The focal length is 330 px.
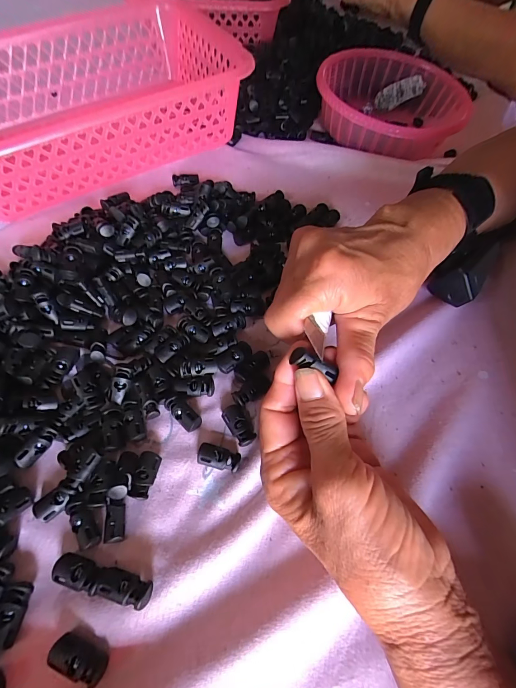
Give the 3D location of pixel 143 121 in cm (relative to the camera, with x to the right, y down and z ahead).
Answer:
(-10.2, -19.7, 29.5)

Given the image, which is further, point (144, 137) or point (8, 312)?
point (144, 137)

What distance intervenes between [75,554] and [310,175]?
1.261ft

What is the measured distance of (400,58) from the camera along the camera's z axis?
404 mm

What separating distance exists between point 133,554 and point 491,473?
0.230 metres

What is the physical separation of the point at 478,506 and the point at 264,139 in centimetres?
40.4

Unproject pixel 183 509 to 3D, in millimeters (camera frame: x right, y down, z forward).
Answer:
(-46, 102, 205)

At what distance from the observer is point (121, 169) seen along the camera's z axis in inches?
12.84

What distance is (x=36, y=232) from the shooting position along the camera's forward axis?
0.312 metres

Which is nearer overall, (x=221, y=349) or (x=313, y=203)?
(x=221, y=349)

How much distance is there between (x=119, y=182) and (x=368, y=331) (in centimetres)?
29.5

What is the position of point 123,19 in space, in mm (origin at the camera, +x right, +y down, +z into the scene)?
(-149, -358, 368)

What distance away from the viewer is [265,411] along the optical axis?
0.191 meters

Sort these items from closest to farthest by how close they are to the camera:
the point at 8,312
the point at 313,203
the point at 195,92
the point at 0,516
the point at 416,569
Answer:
the point at 416,569, the point at 0,516, the point at 8,312, the point at 195,92, the point at 313,203

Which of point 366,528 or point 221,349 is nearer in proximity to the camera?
point 366,528

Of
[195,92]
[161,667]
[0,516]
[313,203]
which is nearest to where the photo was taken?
[161,667]

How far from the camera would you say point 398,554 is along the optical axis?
0.451ft

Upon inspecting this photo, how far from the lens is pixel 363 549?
139 mm

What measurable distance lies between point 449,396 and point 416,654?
16.0 centimetres

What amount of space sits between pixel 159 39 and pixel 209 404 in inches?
17.58

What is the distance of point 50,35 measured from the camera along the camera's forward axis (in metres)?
0.354

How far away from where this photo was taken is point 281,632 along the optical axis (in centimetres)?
17.2

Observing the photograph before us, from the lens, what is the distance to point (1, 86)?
36.0cm
